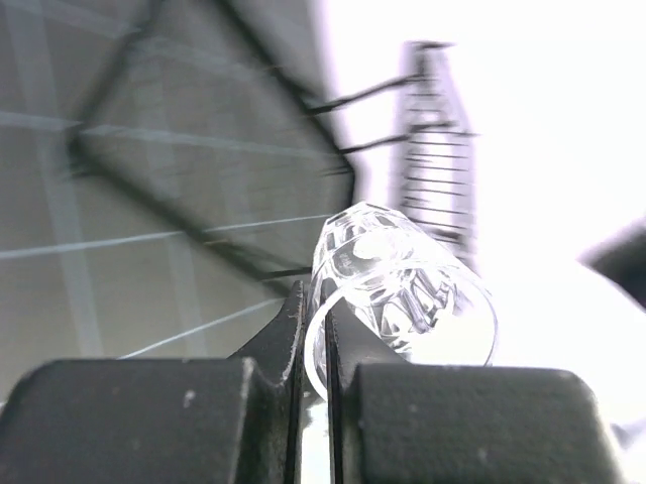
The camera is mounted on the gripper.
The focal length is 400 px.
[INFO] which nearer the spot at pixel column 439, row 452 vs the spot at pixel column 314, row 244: the spot at pixel column 439, row 452
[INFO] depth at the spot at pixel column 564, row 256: 27 inches
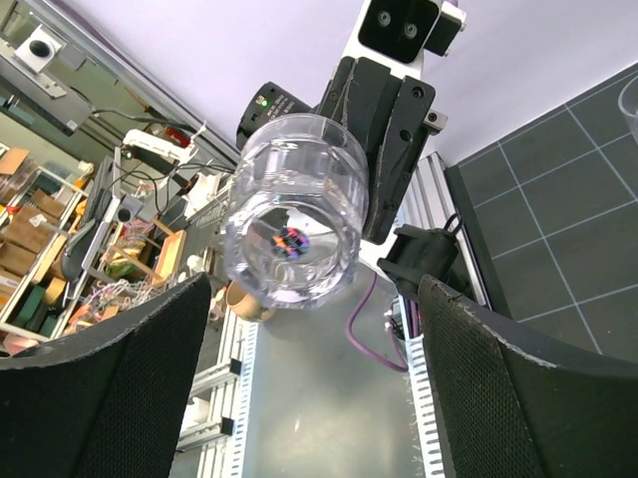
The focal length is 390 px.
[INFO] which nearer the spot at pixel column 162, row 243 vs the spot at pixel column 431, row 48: the spot at pixel column 431, row 48
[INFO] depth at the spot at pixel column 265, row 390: 28 inches
